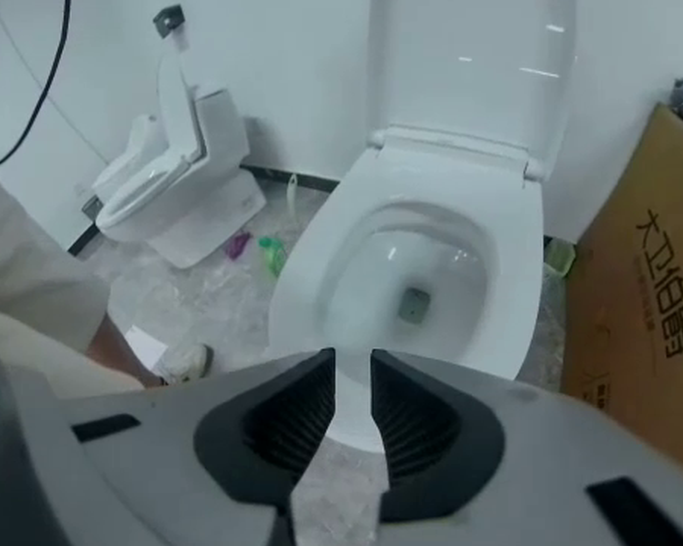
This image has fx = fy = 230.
the surface at (x=289, y=176) camera range (centimetres) ... 124.8
the surface at (x=348, y=166) camera depth (centimetres) ... 97.3
the surface at (x=406, y=132) camera depth (centimetres) ... 43.6
the surface at (x=211, y=84) / the surface at (x=254, y=181) distance (centimetres) ... 52.0
closer to viewer the surface at (x=236, y=387) vs the surface at (x=254, y=181) ... surface at (x=236, y=387)
the surface at (x=327, y=143) distance from lens (centimetres) ... 92.5
